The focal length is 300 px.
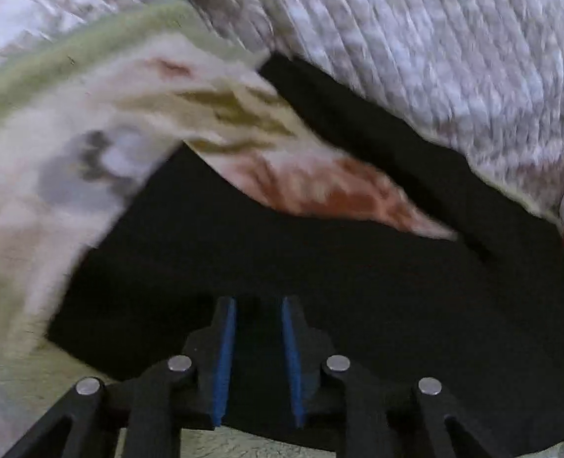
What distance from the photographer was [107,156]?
173 mm

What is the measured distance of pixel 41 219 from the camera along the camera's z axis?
0.438ft

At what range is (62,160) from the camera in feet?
0.533

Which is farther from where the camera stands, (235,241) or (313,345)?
(235,241)

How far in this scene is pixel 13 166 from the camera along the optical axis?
141 millimetres

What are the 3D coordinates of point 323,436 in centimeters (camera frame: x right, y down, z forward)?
(2.4, 10.6, 12.9)

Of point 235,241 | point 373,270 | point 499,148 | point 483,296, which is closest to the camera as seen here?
point 235,241

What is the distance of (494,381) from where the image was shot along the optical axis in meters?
0.184

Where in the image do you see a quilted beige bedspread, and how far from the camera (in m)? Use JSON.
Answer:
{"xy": [434, 23], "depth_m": 0.373}

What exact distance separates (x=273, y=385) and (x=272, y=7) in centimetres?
47.3

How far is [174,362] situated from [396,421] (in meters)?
0.063

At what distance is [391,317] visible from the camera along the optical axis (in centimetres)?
19.0

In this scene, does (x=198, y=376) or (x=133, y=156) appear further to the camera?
(x=133, y=156)

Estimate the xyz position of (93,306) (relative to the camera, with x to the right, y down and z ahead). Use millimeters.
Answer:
(-87, 37, 118)

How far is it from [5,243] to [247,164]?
7.32 inches

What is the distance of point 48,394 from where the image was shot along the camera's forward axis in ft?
0.292

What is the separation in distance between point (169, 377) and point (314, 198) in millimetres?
210

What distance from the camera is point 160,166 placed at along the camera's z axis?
18.3 cm
